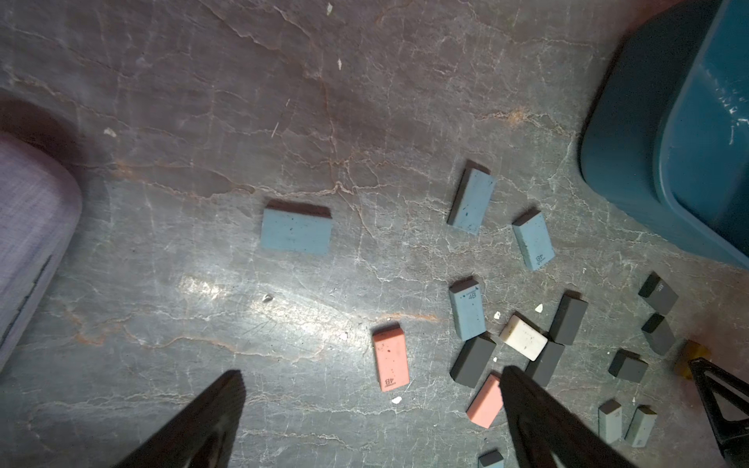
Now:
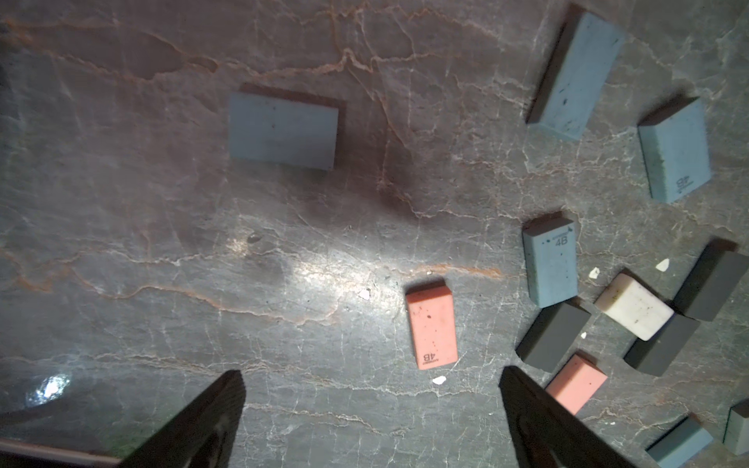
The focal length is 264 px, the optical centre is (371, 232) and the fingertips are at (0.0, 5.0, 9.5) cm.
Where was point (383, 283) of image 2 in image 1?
[357, 327]
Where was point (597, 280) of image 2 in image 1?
[499, 320]
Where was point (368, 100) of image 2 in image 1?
[350, 210]
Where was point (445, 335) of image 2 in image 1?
[400, 364]
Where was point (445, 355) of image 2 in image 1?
[400, 379]
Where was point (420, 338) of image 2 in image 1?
[383, 367]
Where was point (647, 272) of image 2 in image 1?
[530, 313]
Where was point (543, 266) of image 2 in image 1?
[462, 313]
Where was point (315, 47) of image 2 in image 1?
[318, 180]
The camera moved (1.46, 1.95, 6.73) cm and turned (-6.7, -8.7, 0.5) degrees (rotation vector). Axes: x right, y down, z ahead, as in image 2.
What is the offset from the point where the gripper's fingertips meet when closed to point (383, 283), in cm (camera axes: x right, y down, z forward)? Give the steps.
In image 1: (357, 327)
Lens distortion: small, but non-square pixels can throw off triangulation
Depth ≈ 14.8 cm
Right of the camera ≈ 0.7 cm
Down from the camera ≈ 2.7 cm
From the fingertips = (right, down, depth) − fingertips = (0.7, 2.7, 14.8) − (0.0, 5.0, 9.5) = (0.7, -2.3, 5.3) cm
Between the fingers? no
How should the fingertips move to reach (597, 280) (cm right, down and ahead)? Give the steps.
In image 1: (499, 320)
Lens distortion: small
With the camera's turn undone = (499, 320) rotated by (6.7, 8.7, -0.5) degrees = (548, 292)
Shift in x = 548 − 597 = -49 px
Pixels from centre = 548 − 371 = 177 px
Depth = (focal length × move right − pixels from centre × move ahead) ÷ shift = (264 × 1.46 − 177 × 6.73) ÷ (-49) = (385.44 − 1191.21) ÷ (-49) = -805.77 ÷ (-49) = 16.4 cm
Right of the camera = (x − centre x) × depth ÷ focal length = (597 − 371) × 16.4 ÷ 264 = 14.0 cm
Down from the camera = (y − centre y) × depth ÷ focal length = (280 − 232) × 16.4 ÷ 264 = 3.0 cm
From the fingertips = (right, down, depth) − fingertips = (14.0, 3.0, 16.4) − (0.0, 5.0, 9.5) = (14.0, -2.0, 6.9) cm
Between the fingers? no
